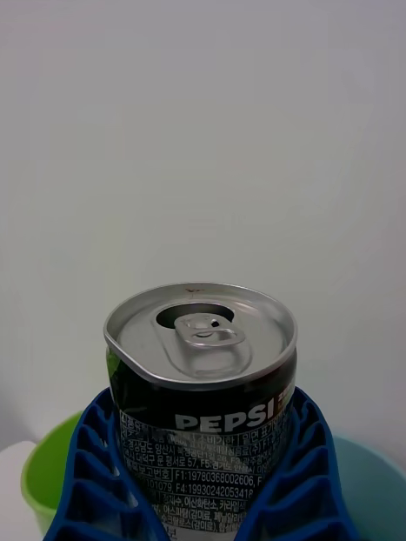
Give an estimate of the distance between the spot at pixel (96, 327) and the spot at pixel (83, 384). [m] Digits only. 0.128
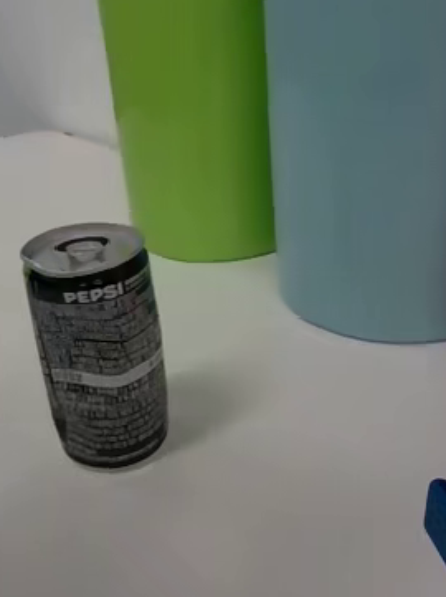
Give an estimate of the distance between the spot at pixel (402, 470) and the spot at pixel (423, 234). [m] Digits only. 0.128
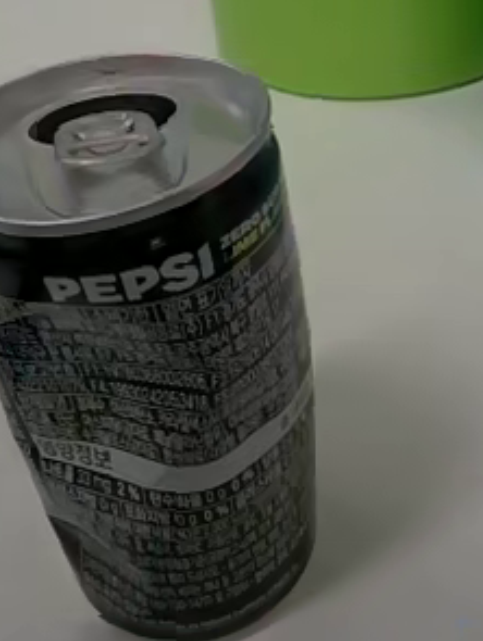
Give an estimate of the distance between the spot at pixel (327, 385) and the spot at pixel (125, 294). [m] Digits only. 0.115
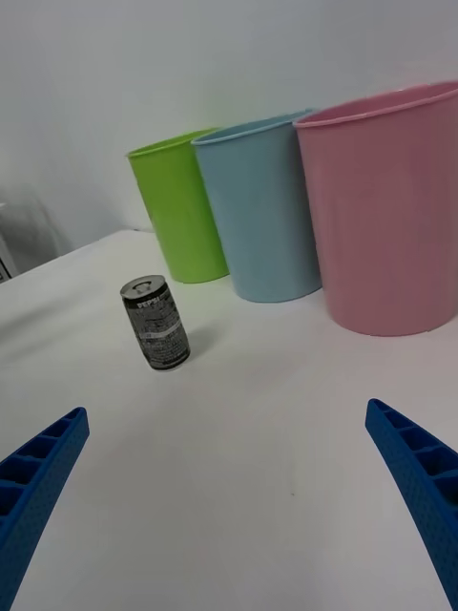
Give an estimate of the distance between the spot at pixel (167, 231) and the spot at pixel (53, 213). [m] Digits only. 1.128
